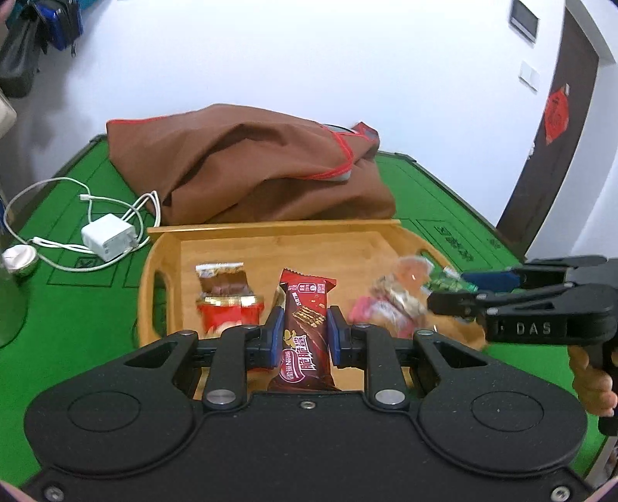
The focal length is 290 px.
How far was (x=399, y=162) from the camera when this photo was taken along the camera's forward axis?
867mm

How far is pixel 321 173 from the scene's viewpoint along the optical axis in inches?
14.81

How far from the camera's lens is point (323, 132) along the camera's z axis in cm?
48.6

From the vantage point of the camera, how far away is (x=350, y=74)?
29.11 inches

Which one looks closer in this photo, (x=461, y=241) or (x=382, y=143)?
(x=461, y=241)

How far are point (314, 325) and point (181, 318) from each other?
165 millimetres

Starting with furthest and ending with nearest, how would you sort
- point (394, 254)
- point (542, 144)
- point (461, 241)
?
point (542, 144) → point (461, 241) → point (394, 254)

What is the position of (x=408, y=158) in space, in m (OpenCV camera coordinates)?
(0.337, -0.286, 0.899)

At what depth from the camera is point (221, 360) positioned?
7.8 cm

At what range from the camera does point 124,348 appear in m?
0.218

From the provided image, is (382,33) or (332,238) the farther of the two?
(382,33)

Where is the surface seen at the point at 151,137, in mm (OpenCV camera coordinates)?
(-288, -196, 449)

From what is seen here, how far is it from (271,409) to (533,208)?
2318 mm

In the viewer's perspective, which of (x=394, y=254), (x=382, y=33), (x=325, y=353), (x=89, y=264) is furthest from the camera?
(x=382, y=33)

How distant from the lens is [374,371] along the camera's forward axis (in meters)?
0.073

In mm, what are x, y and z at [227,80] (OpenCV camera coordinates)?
(-216, -442, 668)

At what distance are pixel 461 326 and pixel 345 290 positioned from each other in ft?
0.493

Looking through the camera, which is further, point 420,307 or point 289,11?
point 289,11

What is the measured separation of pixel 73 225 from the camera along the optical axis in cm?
33.1

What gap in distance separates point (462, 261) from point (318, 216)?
27.2 cm

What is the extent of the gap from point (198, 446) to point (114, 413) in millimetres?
22

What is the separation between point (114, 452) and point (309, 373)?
0.344 feet

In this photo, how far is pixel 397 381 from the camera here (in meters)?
0.066
